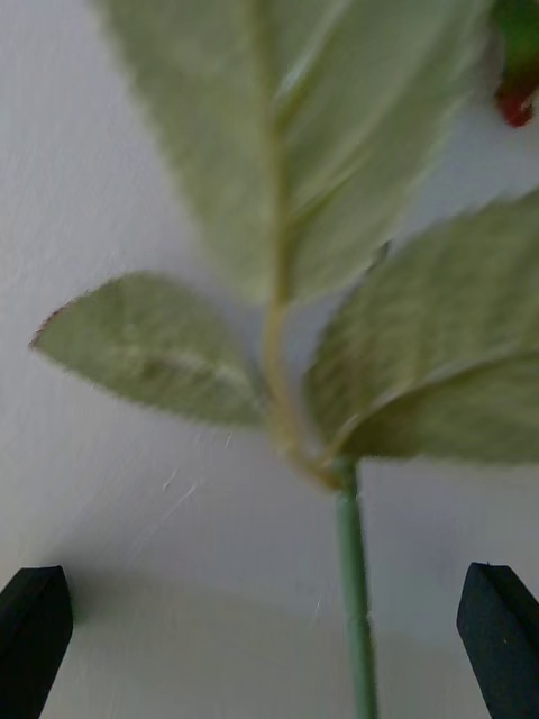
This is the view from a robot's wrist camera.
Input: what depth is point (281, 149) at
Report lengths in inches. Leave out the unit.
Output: 3.7
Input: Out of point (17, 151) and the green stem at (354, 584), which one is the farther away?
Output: green stem at (354, 584)
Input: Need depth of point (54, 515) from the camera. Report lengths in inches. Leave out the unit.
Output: 3.9
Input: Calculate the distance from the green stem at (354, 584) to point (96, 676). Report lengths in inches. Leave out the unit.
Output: 2.6
